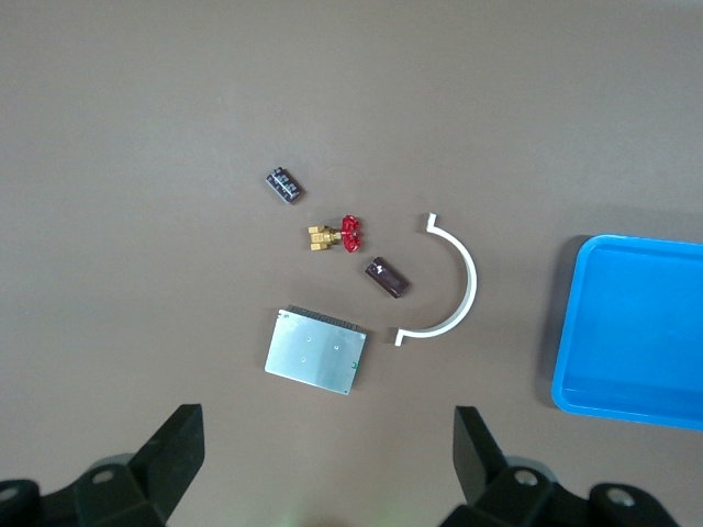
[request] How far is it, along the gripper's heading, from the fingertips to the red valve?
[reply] The red valve: 43.0 centimetres.
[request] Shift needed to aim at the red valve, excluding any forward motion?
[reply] Roughly 0.2 centimetres right and 8.5 centimetres up.
